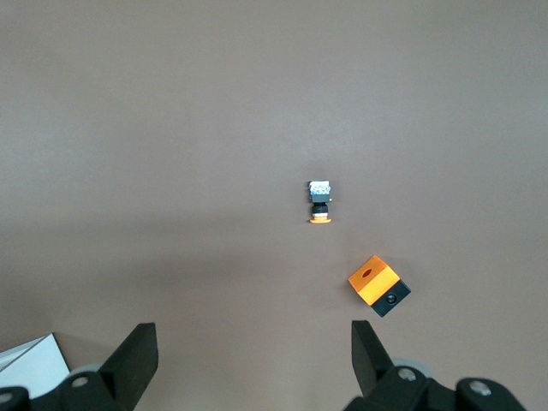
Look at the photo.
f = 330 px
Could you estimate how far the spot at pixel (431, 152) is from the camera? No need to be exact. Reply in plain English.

Its depth is about 618 millimeters.

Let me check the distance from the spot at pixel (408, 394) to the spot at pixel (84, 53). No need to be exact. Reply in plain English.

~700 millimeters

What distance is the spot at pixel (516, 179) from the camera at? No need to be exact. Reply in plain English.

Estimated at 626 millimeters.

